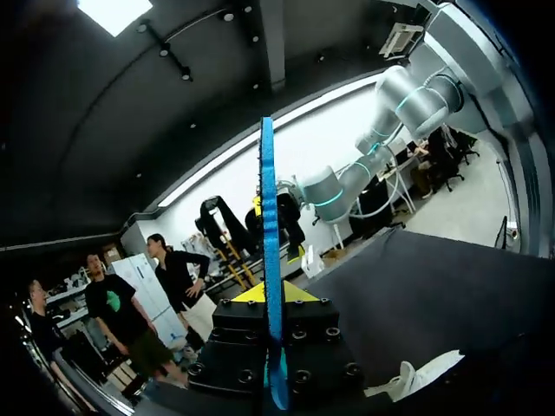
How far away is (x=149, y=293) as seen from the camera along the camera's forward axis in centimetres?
227.3

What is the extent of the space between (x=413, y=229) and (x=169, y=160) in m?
4.205

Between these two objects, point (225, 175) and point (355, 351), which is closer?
point (355, 351)

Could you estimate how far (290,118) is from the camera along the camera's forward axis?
2.968 meters

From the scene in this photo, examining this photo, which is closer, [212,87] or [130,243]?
[212,87]

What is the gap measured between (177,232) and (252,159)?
215.4 centimetres

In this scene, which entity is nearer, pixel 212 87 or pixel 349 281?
pixel 349 281

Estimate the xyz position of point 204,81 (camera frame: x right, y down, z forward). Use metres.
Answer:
(-1.029, -1.889, 1.988)

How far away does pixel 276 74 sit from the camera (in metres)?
2.267

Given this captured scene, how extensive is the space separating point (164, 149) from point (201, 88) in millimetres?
1429

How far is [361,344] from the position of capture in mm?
352

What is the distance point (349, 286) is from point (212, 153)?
2926 mm

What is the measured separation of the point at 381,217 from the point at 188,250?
348.2 centimetres

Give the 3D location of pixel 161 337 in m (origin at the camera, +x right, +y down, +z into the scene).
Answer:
(-1.723, 1.894, 1.874)

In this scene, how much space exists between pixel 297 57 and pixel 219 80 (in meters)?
1.500

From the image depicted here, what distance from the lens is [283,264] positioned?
3.167 metres

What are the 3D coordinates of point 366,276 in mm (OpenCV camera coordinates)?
(371, 265, 653)

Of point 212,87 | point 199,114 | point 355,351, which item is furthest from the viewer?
point 199,114

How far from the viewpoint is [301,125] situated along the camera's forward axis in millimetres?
3171

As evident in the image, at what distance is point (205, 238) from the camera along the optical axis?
3335 mm

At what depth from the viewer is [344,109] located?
10.129ft

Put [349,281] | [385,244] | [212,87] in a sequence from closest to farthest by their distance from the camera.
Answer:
[349,281] < [385,244] < [212,87]

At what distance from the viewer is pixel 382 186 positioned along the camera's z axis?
6.228ft
